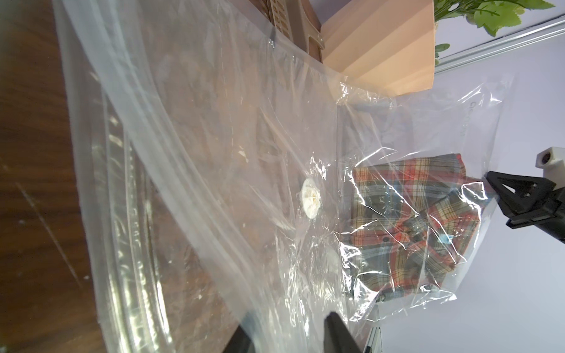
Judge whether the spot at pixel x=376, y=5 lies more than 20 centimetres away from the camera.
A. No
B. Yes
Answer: B.
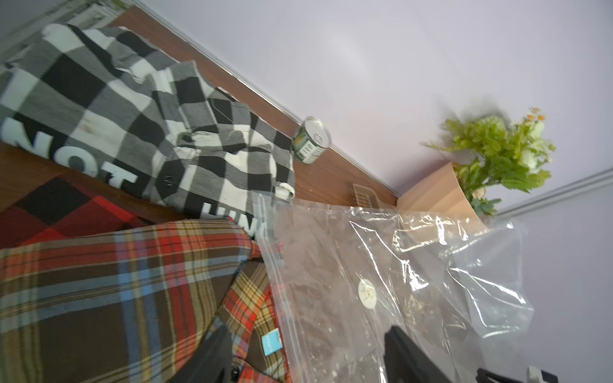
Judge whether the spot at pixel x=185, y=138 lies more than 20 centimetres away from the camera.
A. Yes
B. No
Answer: A.
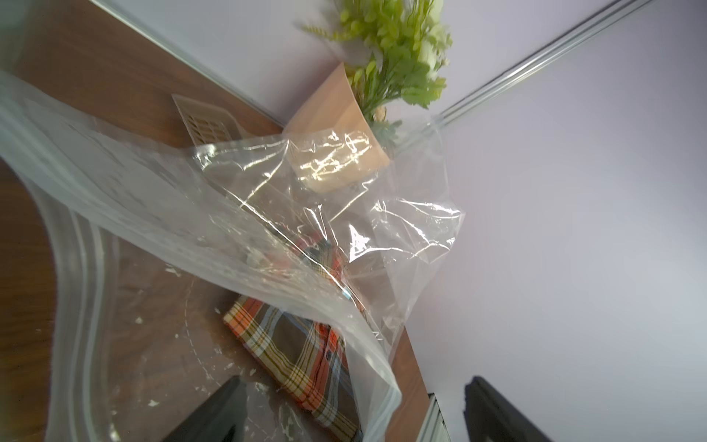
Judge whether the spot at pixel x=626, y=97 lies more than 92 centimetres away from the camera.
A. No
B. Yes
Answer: A.
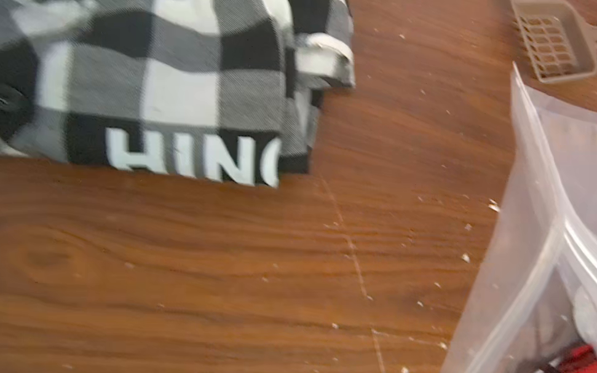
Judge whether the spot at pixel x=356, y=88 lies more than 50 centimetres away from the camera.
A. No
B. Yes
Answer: A.
